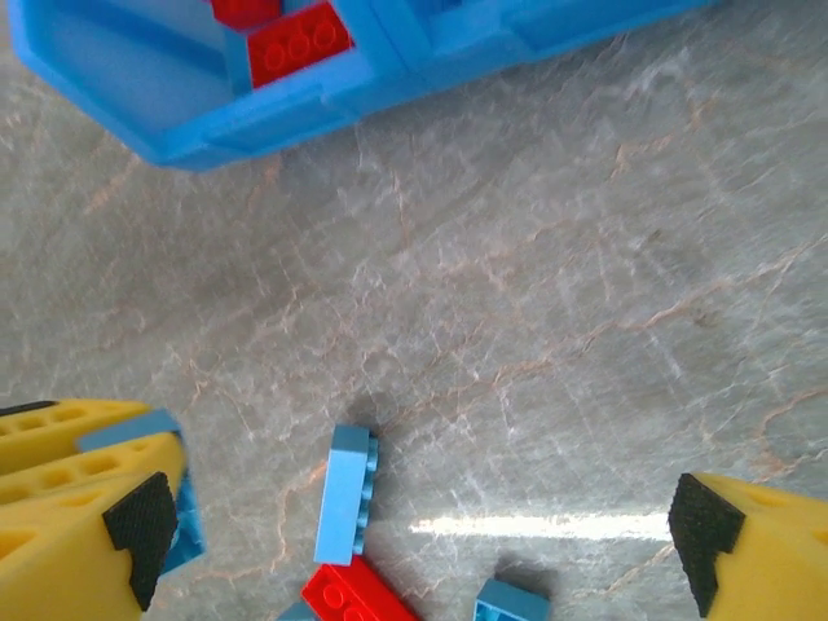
Pulling the bright blue plastic bin at (150, 67) toward the side edge of the photo it's farthest from: right or left?
[a] right [b] left

[a] right

If the photo were rotated 360 degrees, which side would the bright blue plastic bin at (150, 67) end up on, left or right?
[a] right [b] left

[b] left

